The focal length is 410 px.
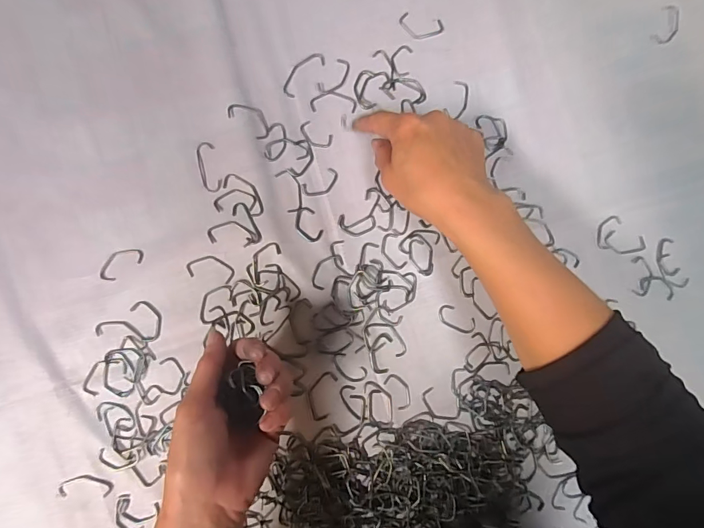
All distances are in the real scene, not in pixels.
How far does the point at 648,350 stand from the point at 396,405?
0.199 metres

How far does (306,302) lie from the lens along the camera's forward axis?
14.30 inches

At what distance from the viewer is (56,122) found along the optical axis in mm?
341

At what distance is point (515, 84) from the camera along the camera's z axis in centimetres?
38.2

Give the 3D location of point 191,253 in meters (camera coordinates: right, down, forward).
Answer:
(-0.138, -0.009, 0.351)

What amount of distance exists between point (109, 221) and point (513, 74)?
0.382 m

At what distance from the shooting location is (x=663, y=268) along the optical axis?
0.391 metres

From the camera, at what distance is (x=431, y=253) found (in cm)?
37.3

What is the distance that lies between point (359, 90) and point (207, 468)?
0.321 meters

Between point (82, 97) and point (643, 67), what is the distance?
1.673 ft

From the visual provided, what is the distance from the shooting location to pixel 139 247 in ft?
1.145

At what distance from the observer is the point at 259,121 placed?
14.18 inches

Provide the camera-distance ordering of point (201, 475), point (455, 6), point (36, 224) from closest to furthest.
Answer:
1. point (201, 475)
2. point (36, 224)
3. point (455, 6)

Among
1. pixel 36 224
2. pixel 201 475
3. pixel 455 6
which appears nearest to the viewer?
pixel 201 475

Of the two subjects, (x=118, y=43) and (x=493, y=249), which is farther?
(x=118, y=43)

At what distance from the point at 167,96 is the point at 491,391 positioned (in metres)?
0.389

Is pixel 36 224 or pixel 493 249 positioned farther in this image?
pixel 36 224

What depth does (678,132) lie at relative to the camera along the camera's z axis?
0.396 meters

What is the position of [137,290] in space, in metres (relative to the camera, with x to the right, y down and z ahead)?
(-0.183, 0.023, 0.351)

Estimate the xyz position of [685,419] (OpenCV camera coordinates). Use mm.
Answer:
(183, 85, 225)

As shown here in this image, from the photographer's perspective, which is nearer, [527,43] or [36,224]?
[36,224]

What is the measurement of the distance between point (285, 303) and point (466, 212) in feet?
0.581

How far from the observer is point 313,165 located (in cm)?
36.6
